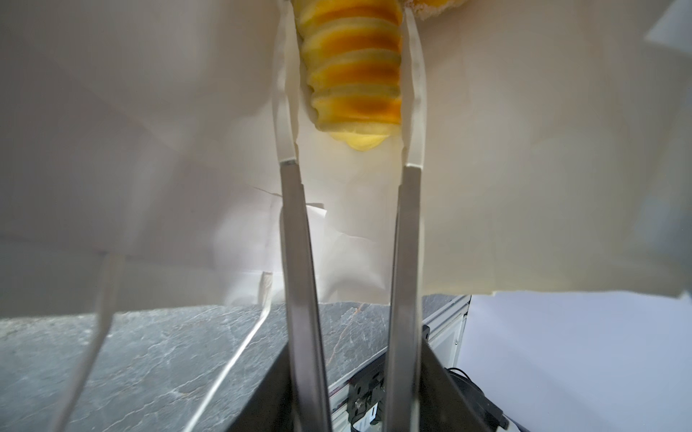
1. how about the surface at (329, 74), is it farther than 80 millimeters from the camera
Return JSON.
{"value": true}
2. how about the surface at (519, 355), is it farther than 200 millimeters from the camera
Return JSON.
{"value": true}
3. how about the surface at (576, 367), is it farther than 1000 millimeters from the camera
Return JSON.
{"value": false}
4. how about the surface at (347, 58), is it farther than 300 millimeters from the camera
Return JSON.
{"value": false}
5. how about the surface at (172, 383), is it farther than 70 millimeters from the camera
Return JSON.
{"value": true}
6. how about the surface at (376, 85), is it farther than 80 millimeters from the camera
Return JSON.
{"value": true}
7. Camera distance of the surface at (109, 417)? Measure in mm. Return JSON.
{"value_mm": 152}
